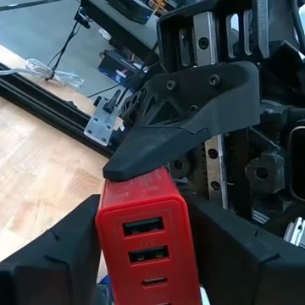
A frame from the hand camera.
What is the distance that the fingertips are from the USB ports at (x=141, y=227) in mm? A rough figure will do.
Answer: About 27 mm
